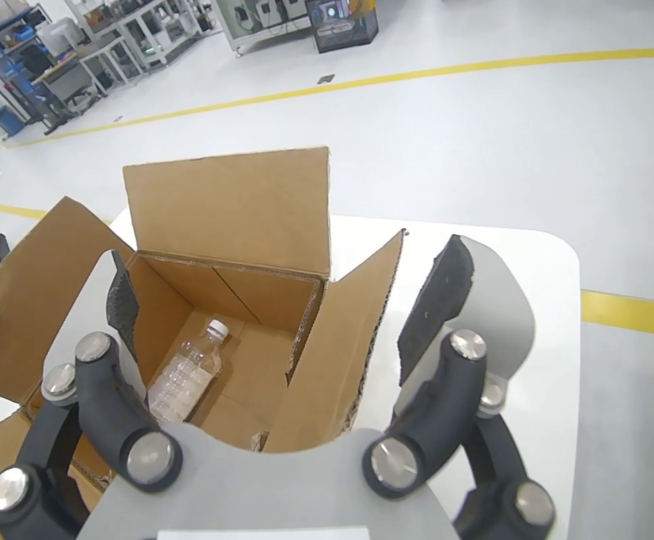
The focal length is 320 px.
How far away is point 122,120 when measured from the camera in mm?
3068

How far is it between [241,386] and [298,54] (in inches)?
121.74

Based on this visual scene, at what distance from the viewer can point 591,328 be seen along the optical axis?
37.10 inches

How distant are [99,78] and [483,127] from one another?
5.00 meters

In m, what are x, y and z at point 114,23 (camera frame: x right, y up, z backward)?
(-2.704, 3.149, -3.386)

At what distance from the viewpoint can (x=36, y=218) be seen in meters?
2.28

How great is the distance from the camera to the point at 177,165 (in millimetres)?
341

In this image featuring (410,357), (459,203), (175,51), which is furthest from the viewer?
(175,51)

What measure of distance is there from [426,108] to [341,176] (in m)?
0.64

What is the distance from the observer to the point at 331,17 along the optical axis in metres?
2.35

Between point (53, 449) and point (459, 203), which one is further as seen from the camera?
point (459, 203)

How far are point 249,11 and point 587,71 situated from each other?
2876 millimetres

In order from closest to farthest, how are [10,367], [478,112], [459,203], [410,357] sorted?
[410,357]
[10,367]
[459,203]
[478,112]

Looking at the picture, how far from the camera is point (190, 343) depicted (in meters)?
0.45

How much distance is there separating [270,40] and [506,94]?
2.68 meters

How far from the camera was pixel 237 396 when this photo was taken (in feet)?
1.43

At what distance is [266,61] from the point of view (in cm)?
281.8

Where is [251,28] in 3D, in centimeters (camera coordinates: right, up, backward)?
(-74.7, 244.4, -292.2)

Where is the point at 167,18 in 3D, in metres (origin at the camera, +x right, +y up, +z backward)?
(-2.178, 3.458, -3.769)

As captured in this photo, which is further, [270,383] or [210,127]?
[210,127]

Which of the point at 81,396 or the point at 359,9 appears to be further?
the point at 359,9

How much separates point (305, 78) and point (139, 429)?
2.78 meters

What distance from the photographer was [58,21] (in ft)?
11.05
